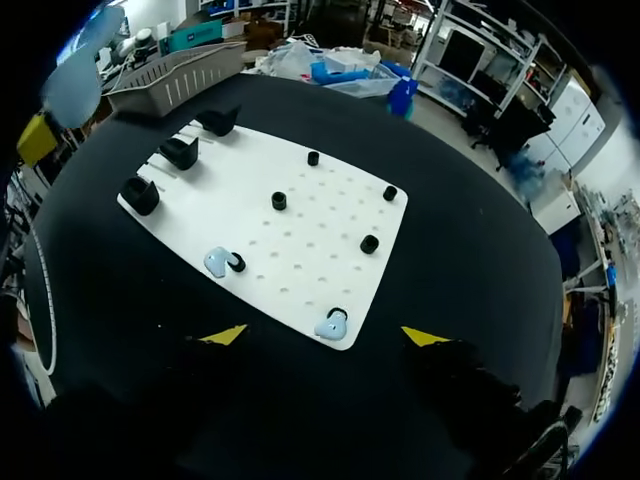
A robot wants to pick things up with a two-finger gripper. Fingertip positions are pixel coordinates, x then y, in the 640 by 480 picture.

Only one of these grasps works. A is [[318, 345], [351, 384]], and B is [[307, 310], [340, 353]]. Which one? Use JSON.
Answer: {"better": "B", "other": "finger_hits_object"}

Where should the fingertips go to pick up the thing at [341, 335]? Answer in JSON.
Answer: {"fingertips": [[310, 308], [345, 349]]}

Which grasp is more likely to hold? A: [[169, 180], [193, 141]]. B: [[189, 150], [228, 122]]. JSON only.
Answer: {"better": "A", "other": "finger_hits_object"}

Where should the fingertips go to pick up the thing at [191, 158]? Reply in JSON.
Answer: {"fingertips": [[161, 178], [200, 143]]}

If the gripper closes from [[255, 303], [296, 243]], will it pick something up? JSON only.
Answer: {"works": false, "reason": "misses"}

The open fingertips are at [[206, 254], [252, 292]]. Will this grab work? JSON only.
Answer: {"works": true}

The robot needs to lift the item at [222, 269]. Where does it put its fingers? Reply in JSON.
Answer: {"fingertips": [[215, 303], [251, 241]]}

